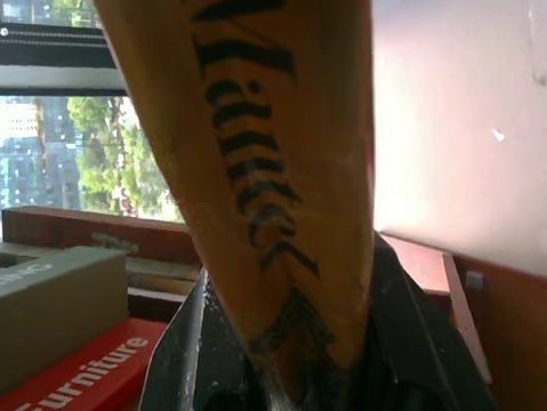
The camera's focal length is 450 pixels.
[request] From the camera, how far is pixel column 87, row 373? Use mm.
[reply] 189 mm
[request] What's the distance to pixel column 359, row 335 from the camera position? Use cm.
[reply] 6.2 cm
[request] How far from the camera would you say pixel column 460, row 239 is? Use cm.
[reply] 42.3 cm
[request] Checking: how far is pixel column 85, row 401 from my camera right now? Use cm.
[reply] 17.1 cm
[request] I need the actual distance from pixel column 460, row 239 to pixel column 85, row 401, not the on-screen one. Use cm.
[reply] 35.6 cm
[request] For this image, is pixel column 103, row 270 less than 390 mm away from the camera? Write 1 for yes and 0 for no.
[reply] 1
